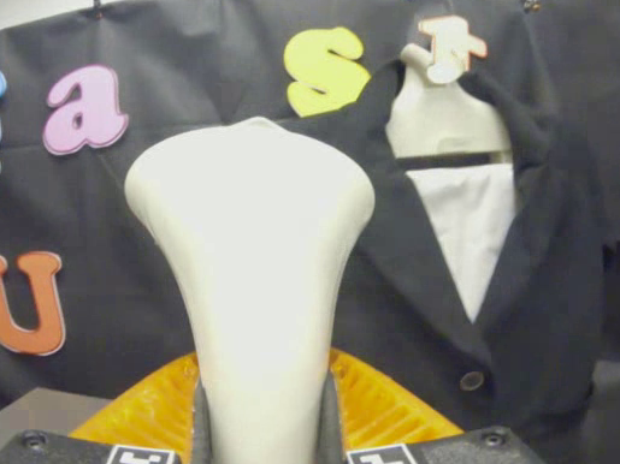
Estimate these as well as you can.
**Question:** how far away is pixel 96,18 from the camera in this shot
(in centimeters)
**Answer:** 71.7 centimeters

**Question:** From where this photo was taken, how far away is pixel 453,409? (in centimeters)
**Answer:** 31.3 centimeters

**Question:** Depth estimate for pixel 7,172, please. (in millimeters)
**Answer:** 701 millimeters

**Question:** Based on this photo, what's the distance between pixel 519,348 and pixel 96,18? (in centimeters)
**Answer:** 111.3 centimeters

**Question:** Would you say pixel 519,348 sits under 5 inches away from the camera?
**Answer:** no

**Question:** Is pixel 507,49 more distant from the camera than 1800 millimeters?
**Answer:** no

